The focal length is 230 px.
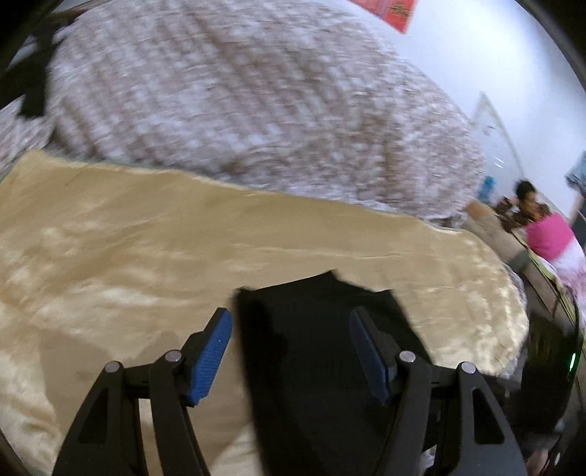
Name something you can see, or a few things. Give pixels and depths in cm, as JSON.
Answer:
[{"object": "blanket", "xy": [128, 256], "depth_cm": 20.0}, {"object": "pants", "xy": [311, 366], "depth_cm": 17.6}]

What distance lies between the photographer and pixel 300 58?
0.315 m

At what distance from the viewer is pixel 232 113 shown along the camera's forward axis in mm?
373

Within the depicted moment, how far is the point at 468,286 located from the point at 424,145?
416 millimetres

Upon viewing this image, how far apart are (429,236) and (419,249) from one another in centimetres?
10.3

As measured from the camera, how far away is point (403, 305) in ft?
0.957

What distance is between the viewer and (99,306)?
0.484 feet

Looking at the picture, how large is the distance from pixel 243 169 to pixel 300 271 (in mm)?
267

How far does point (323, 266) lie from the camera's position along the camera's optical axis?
304mm

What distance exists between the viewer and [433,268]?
402mm

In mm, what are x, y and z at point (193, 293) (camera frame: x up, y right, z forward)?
(-41, -94, 204)

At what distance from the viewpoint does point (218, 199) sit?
0.350 metres

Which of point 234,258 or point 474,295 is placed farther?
point 474,295

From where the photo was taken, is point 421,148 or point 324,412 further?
point 421,148

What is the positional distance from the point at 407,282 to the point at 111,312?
401 mm

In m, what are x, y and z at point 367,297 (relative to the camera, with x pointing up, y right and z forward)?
(-0.059, 0.098, 0.267)

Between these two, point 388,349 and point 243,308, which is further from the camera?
point 243,308

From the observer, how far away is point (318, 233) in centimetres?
36.2
